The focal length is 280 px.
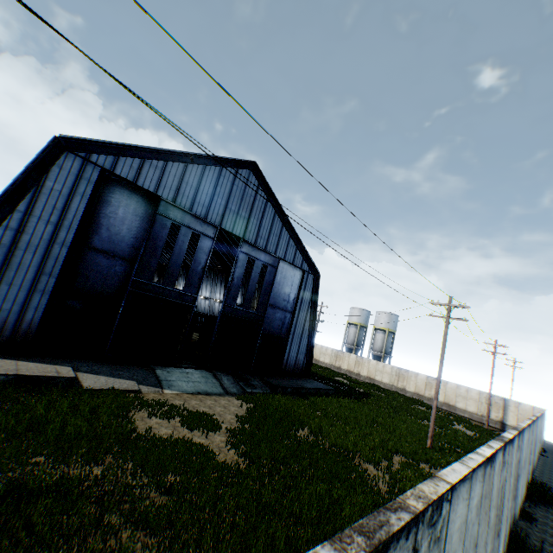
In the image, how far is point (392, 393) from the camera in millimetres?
36469

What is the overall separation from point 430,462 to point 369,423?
4.95 m

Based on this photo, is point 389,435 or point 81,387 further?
point 389,435

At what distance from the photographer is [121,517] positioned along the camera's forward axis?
21.0 feet

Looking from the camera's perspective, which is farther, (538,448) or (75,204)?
(538,448)

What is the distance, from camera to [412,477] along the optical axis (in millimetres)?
12203

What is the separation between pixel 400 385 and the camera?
40969 mm

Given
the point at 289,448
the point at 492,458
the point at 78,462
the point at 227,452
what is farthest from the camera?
the point at 289,448

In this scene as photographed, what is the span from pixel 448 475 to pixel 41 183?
1900cm

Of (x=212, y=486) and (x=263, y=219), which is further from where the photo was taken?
(x=263, y=219)

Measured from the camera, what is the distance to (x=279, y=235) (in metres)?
25.6

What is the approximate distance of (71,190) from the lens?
14.8m

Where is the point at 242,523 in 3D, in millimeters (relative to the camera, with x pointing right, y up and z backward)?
(-831, -6005, -6730)

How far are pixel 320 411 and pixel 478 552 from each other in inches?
598

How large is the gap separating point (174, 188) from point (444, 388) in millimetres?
40626

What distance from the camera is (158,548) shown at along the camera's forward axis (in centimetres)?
576

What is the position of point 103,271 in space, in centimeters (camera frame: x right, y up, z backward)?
(-1031, 28, -1645)

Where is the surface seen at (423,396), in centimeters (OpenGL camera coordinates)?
(2053, -1668, -3853)

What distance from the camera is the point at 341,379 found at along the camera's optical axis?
40.6 meters

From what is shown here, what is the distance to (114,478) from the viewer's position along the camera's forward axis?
25.2 feet

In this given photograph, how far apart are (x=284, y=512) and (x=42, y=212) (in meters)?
16.8

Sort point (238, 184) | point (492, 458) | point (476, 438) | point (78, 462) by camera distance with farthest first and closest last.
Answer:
point (476, 438) → point (238, 184) → point (78, 462) → point (492, 458)

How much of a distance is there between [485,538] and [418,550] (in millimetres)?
4745
